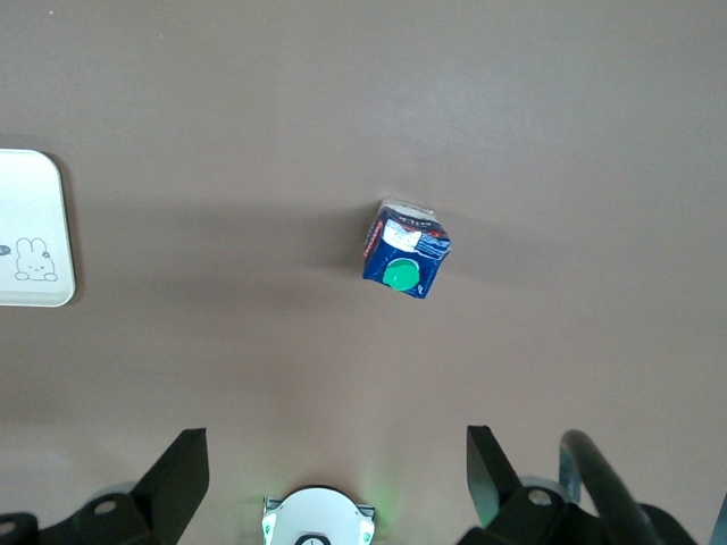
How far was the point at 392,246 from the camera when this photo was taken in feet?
1.365

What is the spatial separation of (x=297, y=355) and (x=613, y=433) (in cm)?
51.9

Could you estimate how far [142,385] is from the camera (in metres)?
0.682

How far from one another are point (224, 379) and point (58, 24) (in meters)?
0.521

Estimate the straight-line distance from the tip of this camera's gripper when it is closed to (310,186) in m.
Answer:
0.473

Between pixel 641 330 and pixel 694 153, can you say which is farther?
pixel 641 330

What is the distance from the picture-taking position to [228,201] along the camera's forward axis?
603mm

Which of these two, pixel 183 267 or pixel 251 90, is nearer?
pixel 251 90

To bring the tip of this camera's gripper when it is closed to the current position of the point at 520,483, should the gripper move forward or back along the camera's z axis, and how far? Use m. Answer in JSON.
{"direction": "back", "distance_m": 0.044}

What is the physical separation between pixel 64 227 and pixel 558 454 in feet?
2.696

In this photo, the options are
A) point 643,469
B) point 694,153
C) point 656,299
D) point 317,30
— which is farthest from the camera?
point 643,469

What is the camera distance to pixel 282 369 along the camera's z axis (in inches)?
26.47

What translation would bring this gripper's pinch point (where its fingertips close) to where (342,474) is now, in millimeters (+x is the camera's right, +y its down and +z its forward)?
(-29, 271, 560)

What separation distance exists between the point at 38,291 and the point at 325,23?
1.803 feet

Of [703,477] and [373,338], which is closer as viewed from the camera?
[373,338]

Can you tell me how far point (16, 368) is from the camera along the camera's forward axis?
67.6 centimetres

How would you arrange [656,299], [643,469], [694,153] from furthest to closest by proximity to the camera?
[643,469], [656,299], [694,153]

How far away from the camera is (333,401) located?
0.687 m

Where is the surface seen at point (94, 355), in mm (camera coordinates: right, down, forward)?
(-417, 125, 669)

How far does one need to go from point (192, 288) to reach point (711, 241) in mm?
742

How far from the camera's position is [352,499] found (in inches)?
29.03

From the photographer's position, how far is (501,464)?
4.76 inches

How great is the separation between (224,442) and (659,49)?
0.832m

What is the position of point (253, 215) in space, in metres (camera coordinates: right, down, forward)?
(-0.156, -0.082, 0.609)

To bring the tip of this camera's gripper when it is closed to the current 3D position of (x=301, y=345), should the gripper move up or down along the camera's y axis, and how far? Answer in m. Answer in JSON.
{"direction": "down", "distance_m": 0.048}

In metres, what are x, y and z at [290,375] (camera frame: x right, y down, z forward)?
(-0.117, 0.155, 0.675)

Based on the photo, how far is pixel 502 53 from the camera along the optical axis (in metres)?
0.550
